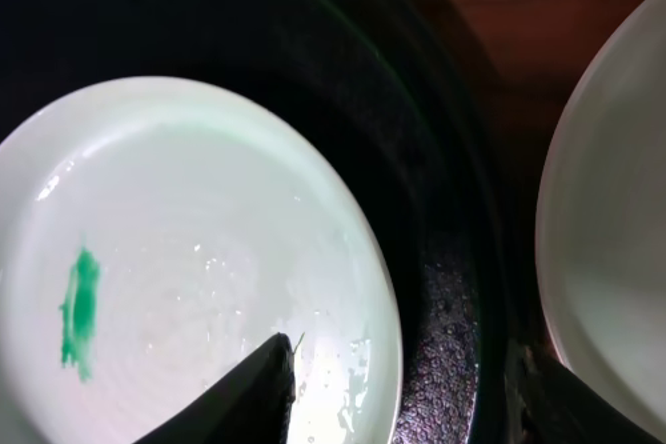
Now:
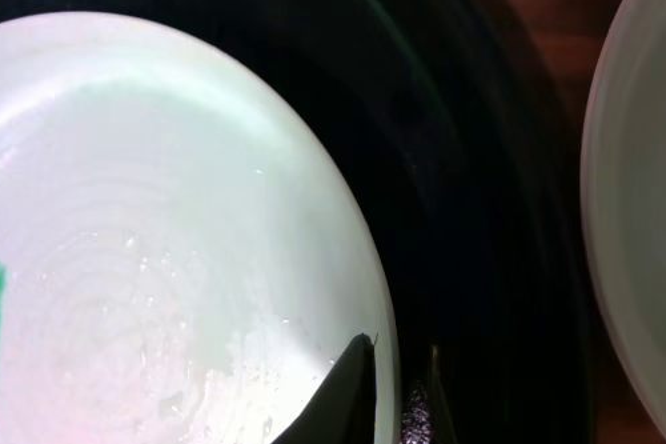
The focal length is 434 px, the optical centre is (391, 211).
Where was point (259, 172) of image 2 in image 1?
[297, 197]
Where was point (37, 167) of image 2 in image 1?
[124, 184]
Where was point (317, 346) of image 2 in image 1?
[340, 332]
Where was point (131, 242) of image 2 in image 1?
[198, 245]
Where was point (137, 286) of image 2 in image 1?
[203, 279]
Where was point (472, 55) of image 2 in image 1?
[463, 115]
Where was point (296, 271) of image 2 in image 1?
[325, 273]
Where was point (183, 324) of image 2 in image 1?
[238, 309]
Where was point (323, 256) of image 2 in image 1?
[345, 263]
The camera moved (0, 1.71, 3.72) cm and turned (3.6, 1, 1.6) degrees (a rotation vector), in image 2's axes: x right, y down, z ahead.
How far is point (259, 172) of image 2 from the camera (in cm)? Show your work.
Match in image 1: (297, 197)
Lens distortion: small
Corrected for the turn = (297, 197) rotated by (-3.6, -1, -1.6) degrees = (289, 227)
Disparity in y = 227 - 172 = 55 px
Pixels from centre = 227 - 211 = 16 px
Depth = (focal length × move down - pixels from centre × move ahead) / disparity = (434 × 1.71 - 16 × 3.72) / 55 = (742.14 - 59.52) / 55 = 682.62 / 55 = 12.4 cm
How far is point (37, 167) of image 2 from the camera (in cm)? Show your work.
Match in image 1: (124, 184)
Lens distortion: small
Corrected for the turn = (124, 184) rotated by (-3.6, -1, -1.6) degrees = (114, 219)
Disparity in x = 114 - 37 = 77 px
Pixels from centre = 114 - 391 = -277 px
Depth = (focal length × move right - pixels from centre × move ahead) / disparity = (434 × 0 - (-277) × 3.72) / 77 = (0 - (-1030.44)) / 77 = 1030.44 / 77 = 13.4 cm
